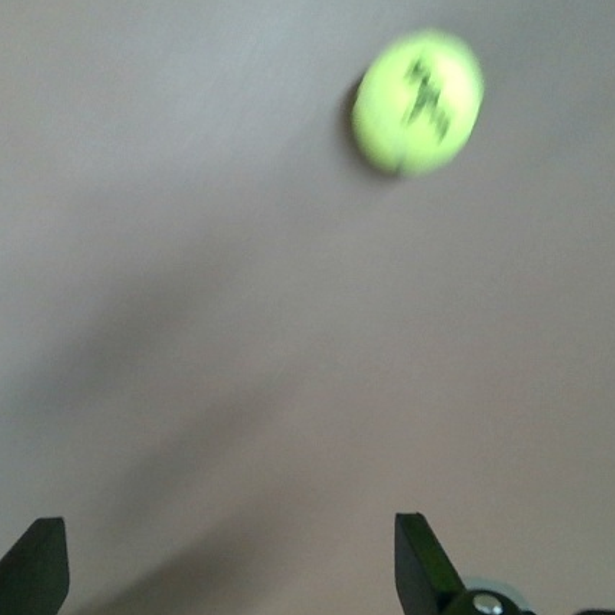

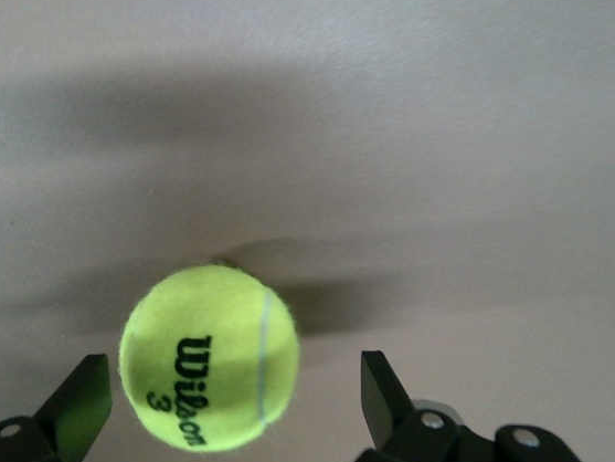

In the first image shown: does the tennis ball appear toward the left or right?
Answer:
right
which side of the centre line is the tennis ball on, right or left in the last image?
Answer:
left
